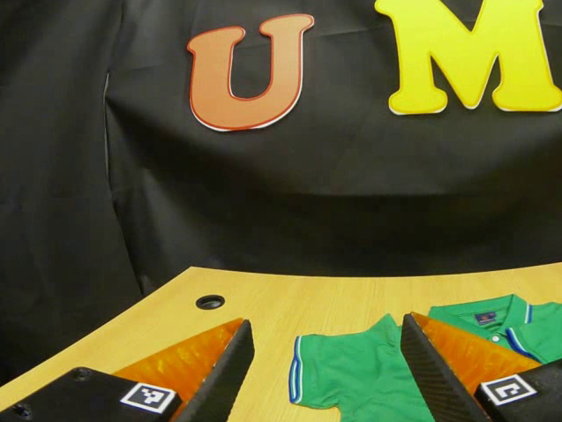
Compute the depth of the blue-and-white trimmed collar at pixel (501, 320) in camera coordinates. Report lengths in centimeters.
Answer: 28.8 cm
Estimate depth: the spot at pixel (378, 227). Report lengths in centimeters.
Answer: 53.4 cm
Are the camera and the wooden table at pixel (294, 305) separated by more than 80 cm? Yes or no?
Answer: no
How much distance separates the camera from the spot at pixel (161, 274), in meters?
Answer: 0.729 m
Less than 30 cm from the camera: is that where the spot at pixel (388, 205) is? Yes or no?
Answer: no
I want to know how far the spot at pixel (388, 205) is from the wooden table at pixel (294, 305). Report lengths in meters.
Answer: 0.271 m
